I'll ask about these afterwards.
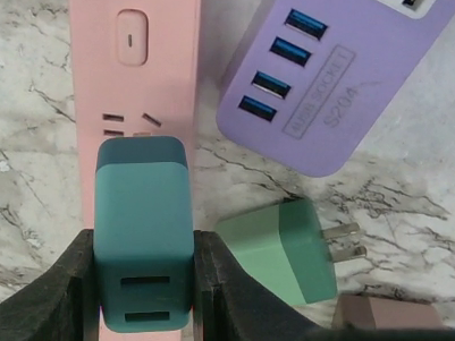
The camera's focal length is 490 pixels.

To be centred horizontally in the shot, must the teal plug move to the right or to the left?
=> Right.
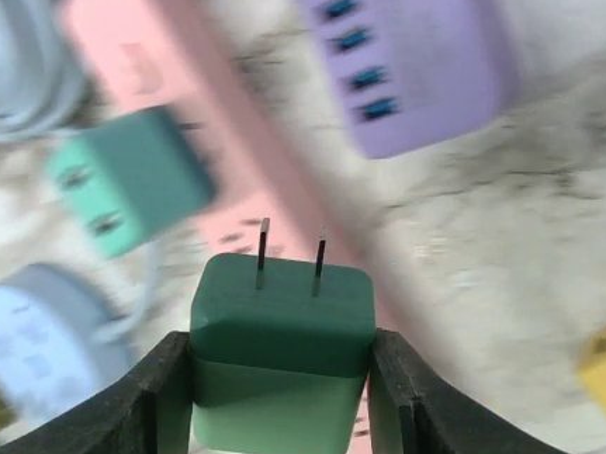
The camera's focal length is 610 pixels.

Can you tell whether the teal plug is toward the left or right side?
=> Left.
